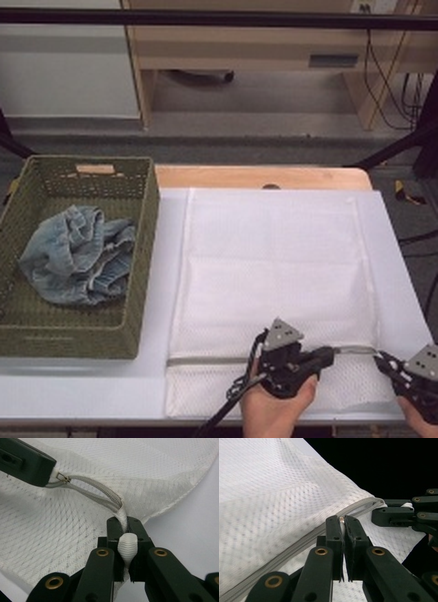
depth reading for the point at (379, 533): 18 cm.
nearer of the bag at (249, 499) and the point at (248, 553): The point at (248, 553).
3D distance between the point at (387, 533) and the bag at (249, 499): 16 cm.
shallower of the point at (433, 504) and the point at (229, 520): The point at (229, 520).
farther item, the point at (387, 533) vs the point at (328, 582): The point at (387, 533).
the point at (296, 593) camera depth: 5 cm.
